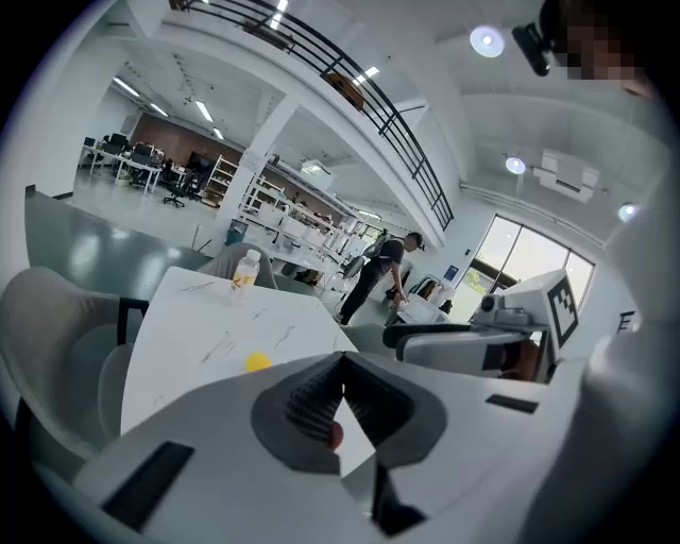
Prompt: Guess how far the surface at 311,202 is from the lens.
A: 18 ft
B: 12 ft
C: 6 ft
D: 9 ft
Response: A

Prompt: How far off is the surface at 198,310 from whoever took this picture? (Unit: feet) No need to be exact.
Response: 1 ft.

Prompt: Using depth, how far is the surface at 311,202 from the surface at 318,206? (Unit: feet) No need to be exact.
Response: 1 ft.

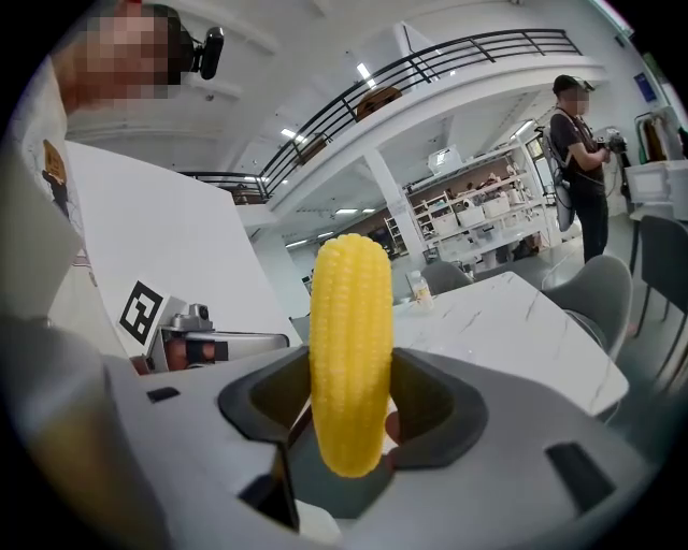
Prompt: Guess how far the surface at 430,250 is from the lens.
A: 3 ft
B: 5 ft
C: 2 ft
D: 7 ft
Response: D

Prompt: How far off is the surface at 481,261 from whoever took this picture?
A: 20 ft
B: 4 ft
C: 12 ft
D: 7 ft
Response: D

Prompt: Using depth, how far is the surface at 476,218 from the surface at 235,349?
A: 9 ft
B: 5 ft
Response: A

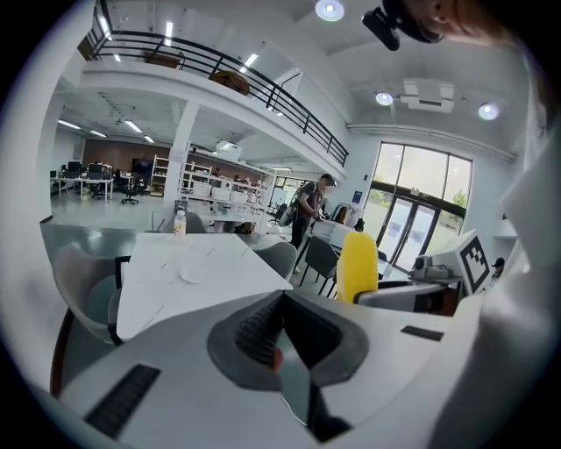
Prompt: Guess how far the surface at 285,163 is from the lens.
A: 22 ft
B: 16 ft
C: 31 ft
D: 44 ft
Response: B

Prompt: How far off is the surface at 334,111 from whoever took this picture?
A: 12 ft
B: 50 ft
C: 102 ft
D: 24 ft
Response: A

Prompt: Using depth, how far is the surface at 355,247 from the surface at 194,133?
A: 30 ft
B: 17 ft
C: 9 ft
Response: B

